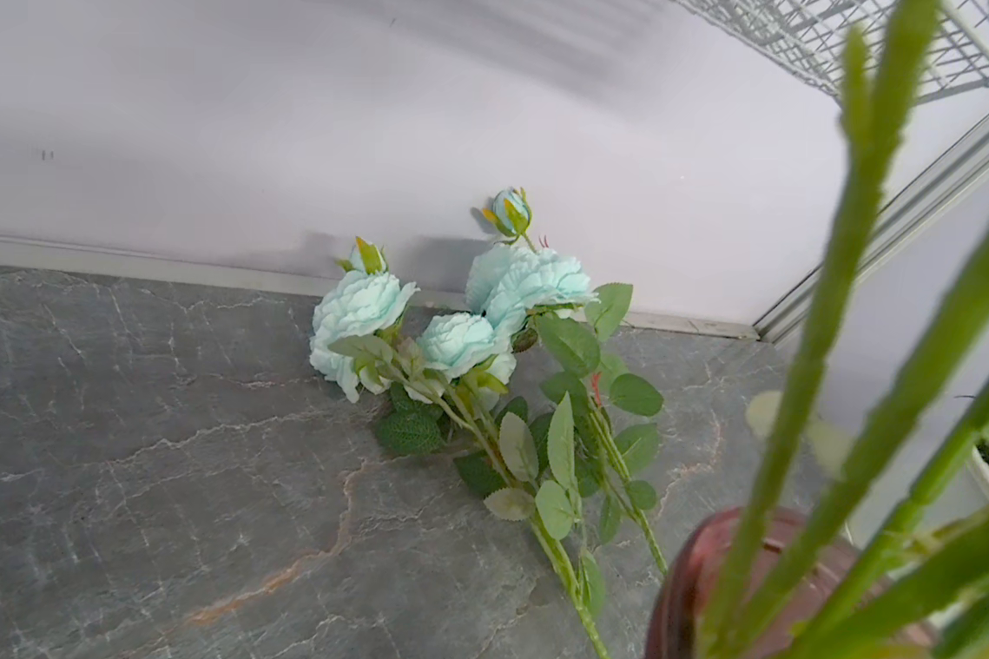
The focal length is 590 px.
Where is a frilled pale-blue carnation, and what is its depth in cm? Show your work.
Location: (544, 276)
Endpoints: (484, 307), (580, 264)
Span in the image = sqrt((580 - 484)**2 + (307 - 264)**2) = 105 px
Real span ~ 7.2 cm
Depth = focal length * real span / span in the image = 590 * 7.2 / 105 = 40.5 cm
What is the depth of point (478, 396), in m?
0.39
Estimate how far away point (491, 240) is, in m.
0.48
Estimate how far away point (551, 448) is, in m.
0.35
